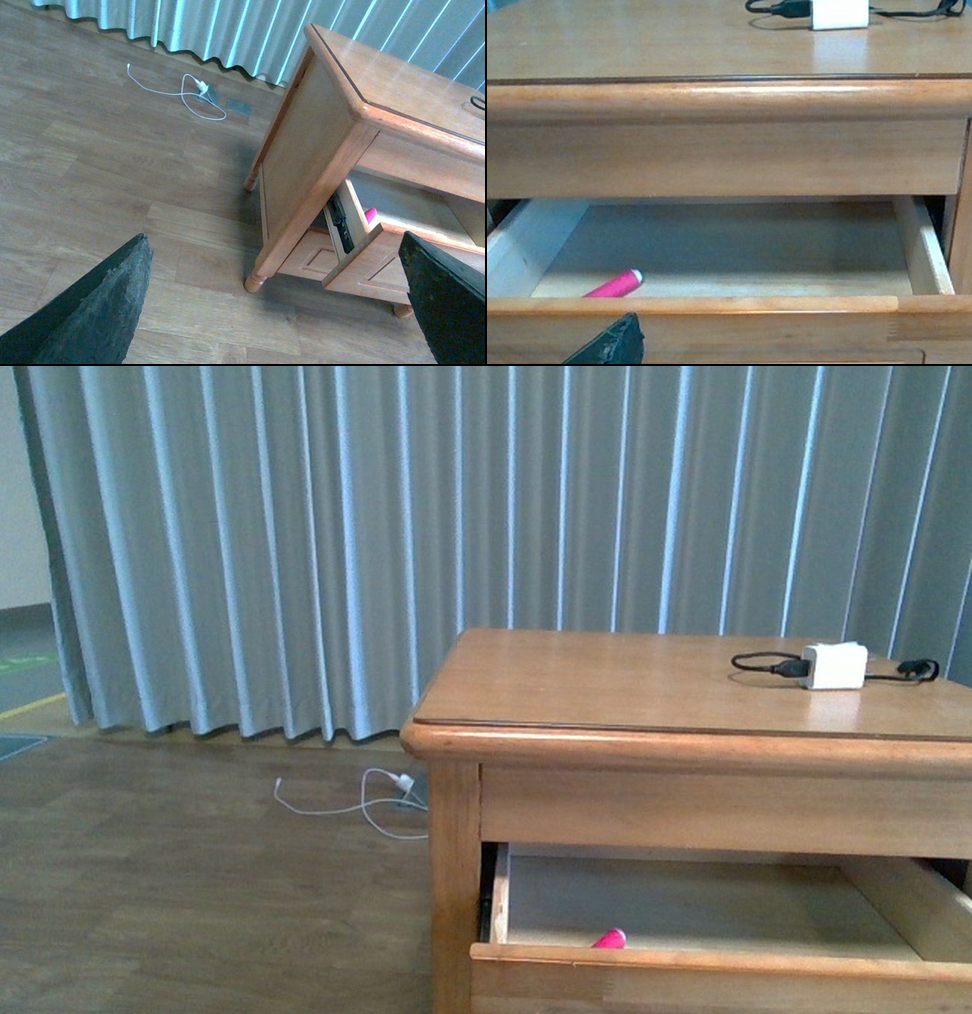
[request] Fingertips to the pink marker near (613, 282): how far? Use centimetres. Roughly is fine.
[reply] Approximately 42cm.
